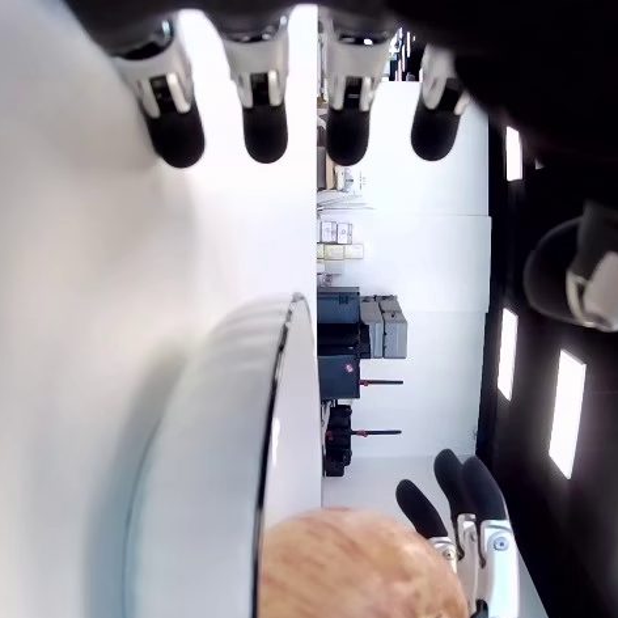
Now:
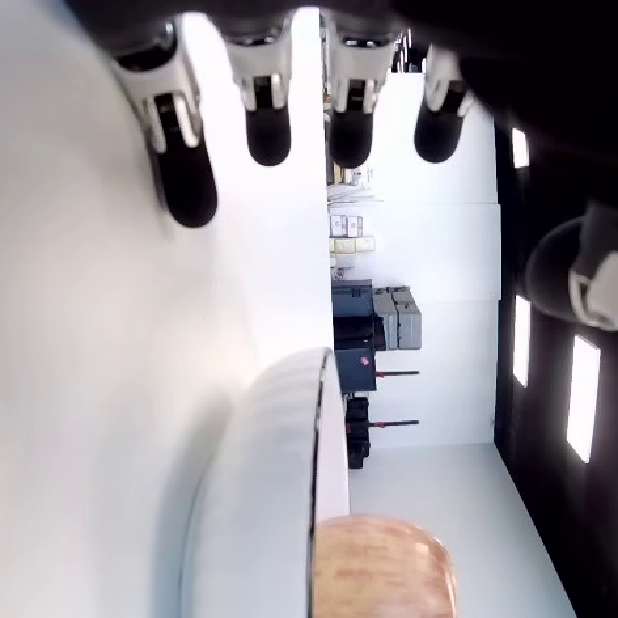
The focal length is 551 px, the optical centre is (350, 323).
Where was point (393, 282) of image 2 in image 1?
[381, 290]
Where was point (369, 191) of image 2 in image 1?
[361, 199]
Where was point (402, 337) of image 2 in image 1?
[388, 345]
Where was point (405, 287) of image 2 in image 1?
[392, 296]
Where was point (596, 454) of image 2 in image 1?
[579, 470]
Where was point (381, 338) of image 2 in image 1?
[366, 346]
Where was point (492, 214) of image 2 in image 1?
[483, 225]
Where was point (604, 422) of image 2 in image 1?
[587, 437]
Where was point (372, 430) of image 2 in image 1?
[354, 438]
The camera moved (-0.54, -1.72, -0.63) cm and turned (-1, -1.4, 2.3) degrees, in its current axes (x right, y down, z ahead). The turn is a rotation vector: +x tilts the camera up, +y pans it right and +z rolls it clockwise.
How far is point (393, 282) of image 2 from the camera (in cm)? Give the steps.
In image 1: (381, 290)
Lens distortion: small
Corrected for the turn = (381, 290) rotated by (1, 1.4, -2.3) degrees = (393, 279)
Shift in y = 279 - 282 = -3 px, too small to triangulate
Depth by eye: about 388.5 cm
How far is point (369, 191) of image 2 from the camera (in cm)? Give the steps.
In image 1: (361, 199)
Lens distortion: small
Corrected for the turn = (361, 199) rotated by (1, 1.4, -2.3) degrees = (369, 188)
Shift in y = 188 - 191 = -3 px, too small to triangulate
Depth by eye: about 365.2 cm
